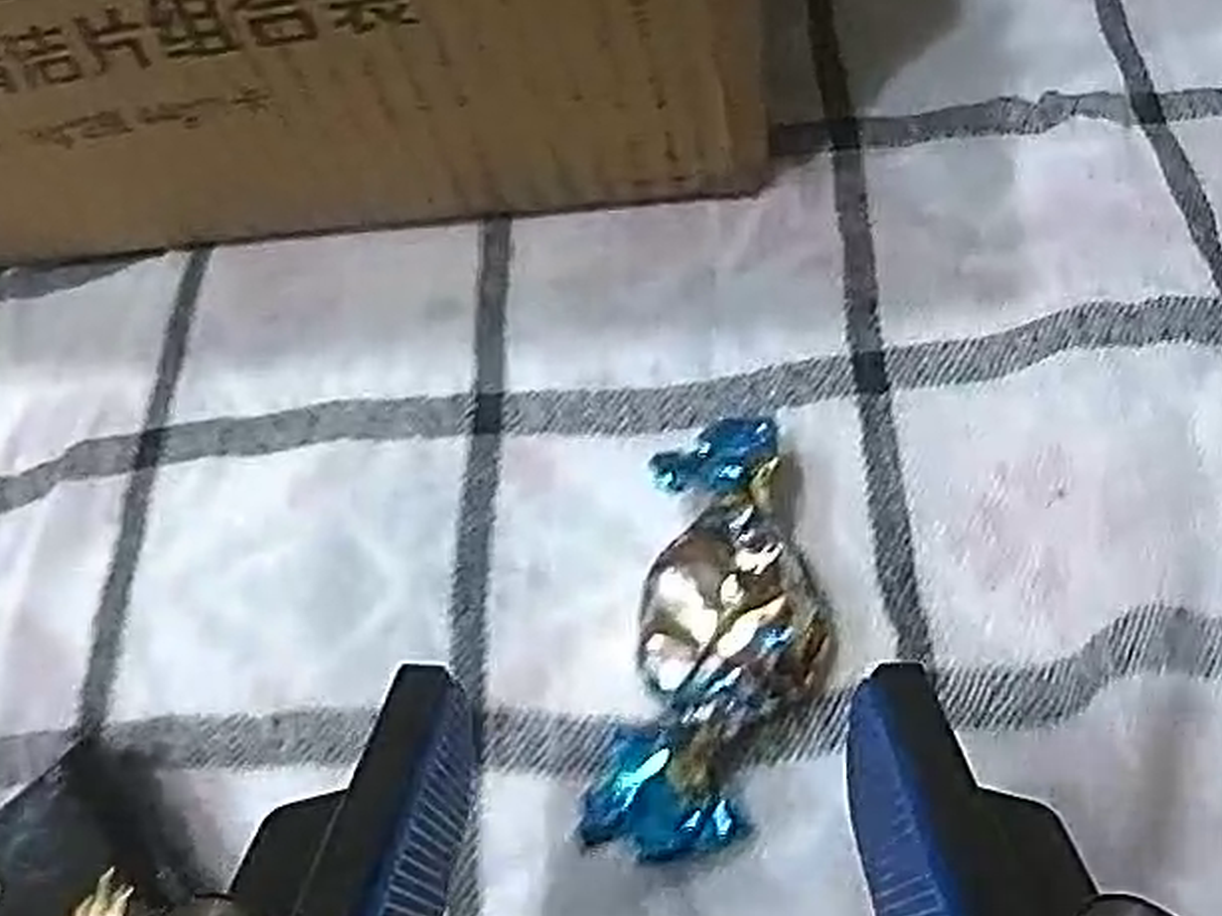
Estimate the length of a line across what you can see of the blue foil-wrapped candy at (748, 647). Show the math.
Physical size ≈ 2.4 cm
Edge pixels: (640, 625), (825, 664)
Apparent size = √((825 − 640)² + (664 − 625)²) = 189 px
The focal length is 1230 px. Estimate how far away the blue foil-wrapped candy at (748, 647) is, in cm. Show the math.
Distance from the camera = focal length × physical size ÷ apparent size = 1230 × 2.4 ÷ 189 = 15.6 cm
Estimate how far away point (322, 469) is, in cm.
18.9
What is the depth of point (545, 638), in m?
0.165
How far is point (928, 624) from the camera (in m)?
0.156
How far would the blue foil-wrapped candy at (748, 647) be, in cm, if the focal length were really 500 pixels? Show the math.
Distance from the camera = focal length × physical size ÷ apparent size = 500 × 2.4 ÷ 189 = 6.3 cm
